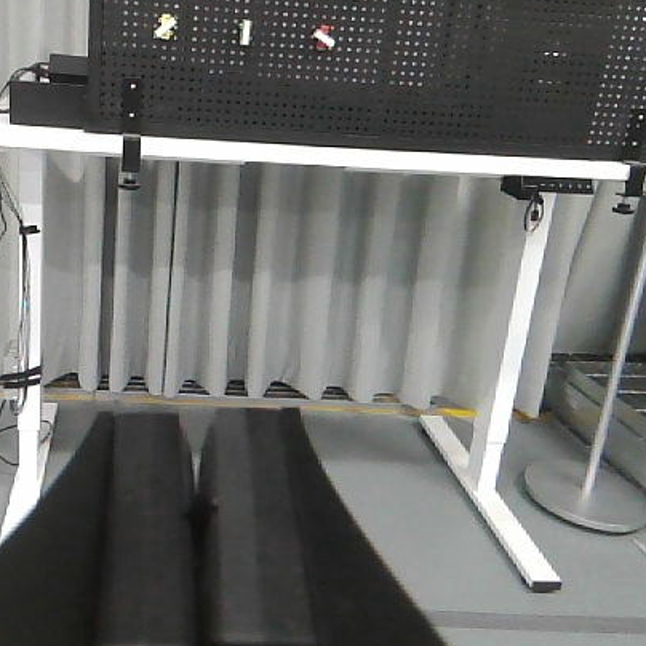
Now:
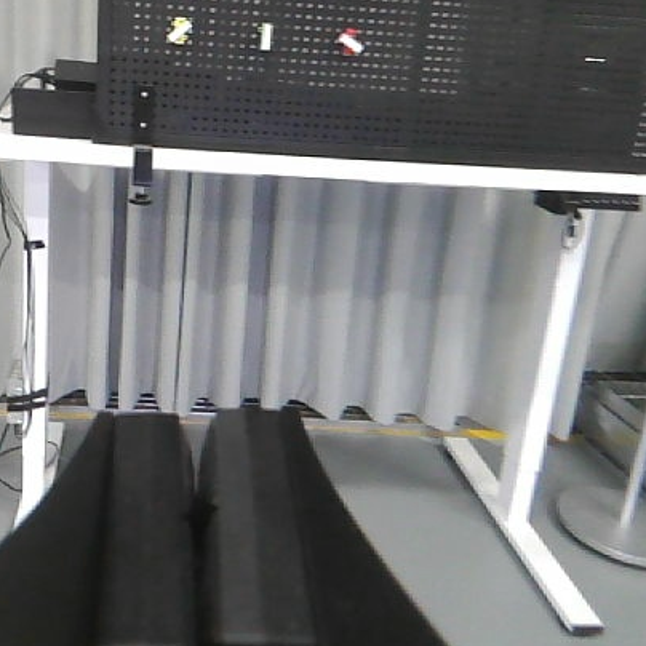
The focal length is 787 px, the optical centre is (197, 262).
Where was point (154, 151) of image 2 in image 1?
[142, 139]
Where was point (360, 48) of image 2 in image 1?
[333, 43]
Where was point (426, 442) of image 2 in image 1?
[402, 419]
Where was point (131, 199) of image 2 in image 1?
[121, 184]
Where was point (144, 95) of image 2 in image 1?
[133, 87]
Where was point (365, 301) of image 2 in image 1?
[344, 286]
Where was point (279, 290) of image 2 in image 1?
[262, 275]
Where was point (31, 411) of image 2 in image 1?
[26, 389]
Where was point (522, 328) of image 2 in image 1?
[493, 311]
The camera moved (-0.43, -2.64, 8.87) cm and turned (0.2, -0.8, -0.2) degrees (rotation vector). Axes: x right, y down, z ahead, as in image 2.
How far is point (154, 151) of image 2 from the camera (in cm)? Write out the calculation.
Match in image 1: (142, 139)
Lens distortion: small
Corrected for the turn = (142, 139) rotated by (-0.2, 0.8, 0.2) degrees = (153, 142)
Disparity in y = 142 − 151 = -9 px, too small to triangulate
Depth by eye ≈ 118.2 cm
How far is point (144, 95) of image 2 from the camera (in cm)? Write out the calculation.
Match in image 1: (133, 87)
Lens distortion: small
Corrected for the turn = (133, 87) rotated by (-0.2, 0.8, 0.2) degrees = (145, 90)
Disparity in y = 90 − 95 = -5 px, too small to triangulate
Depth by eye ≈ 118.5 cm
